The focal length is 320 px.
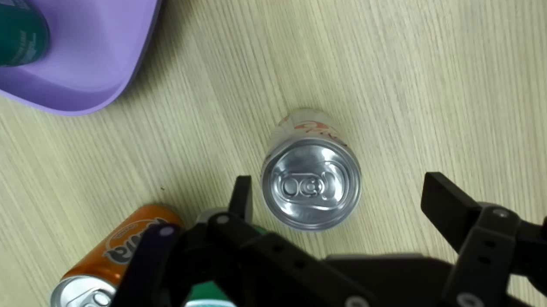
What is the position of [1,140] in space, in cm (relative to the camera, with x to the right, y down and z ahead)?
(-24.7, -1.2, 29.3)

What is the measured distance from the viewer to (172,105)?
274 mm

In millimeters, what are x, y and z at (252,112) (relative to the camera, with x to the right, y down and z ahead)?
(-18, -35, 270)

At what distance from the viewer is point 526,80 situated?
243 mm

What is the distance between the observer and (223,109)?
271mm

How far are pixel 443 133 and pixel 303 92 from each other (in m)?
0.119

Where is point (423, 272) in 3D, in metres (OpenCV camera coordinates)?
(0.042, 0.033, 0.089)

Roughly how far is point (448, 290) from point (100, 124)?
11.43 inches

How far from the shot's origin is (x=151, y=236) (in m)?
0.105

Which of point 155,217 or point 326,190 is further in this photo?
point 155,217

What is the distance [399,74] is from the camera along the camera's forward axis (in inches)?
9.92

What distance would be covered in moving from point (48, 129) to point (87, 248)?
0.121 meters

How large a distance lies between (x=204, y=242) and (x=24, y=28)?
23.2 centimetres

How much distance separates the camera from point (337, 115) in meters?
0.265

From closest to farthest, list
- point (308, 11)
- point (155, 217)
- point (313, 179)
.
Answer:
point (313, 179) → point (308, 11) → point (155, 217)

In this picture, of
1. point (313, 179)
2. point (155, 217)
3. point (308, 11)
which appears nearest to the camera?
point (313, 179)

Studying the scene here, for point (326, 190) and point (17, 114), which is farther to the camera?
point (17, 114)

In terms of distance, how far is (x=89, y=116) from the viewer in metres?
0.281

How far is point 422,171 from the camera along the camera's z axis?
0.270 meters

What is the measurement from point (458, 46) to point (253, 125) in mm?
171

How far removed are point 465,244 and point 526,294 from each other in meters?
0.285

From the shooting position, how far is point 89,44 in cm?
26.3

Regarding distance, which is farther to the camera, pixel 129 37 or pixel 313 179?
pixel 129 37
